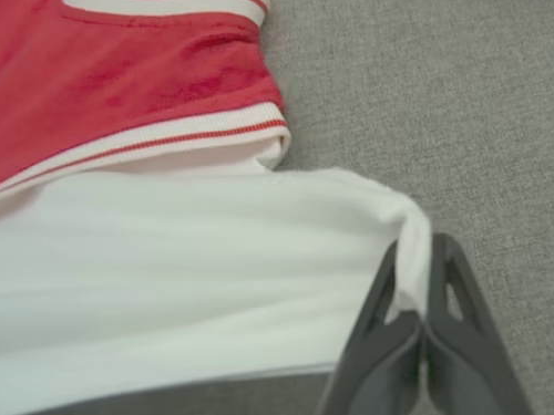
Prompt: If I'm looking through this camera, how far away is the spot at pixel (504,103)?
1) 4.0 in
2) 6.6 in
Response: 2) 6.6 in

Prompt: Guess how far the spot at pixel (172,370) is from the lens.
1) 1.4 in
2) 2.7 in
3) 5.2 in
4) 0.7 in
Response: 3) 5.2 in

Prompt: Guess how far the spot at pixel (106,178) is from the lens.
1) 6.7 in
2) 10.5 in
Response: 1) 6.7 in

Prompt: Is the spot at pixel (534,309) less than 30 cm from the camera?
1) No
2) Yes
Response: 2) Yes

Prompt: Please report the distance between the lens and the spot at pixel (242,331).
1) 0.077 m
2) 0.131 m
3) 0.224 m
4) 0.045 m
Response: 2) 0.131 m

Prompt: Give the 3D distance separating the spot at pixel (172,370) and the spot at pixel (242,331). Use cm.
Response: 1.8 cm

